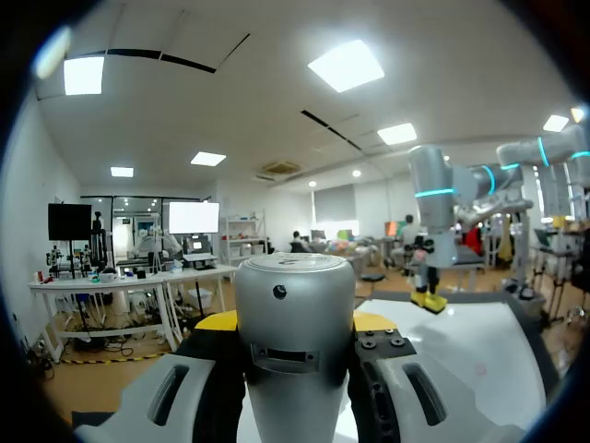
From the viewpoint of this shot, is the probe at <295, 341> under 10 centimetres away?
yes

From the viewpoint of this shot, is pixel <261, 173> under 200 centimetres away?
no

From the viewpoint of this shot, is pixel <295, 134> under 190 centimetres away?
no

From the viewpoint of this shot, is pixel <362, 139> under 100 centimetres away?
no

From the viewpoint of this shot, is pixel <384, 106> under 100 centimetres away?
no

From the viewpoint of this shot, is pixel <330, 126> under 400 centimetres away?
yes

